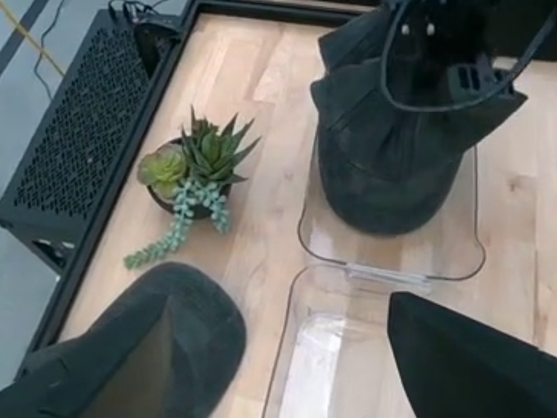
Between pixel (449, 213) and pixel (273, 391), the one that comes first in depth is pixel (273, 391).
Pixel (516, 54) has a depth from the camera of 34 cm.
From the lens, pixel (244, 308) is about 55 cm away.
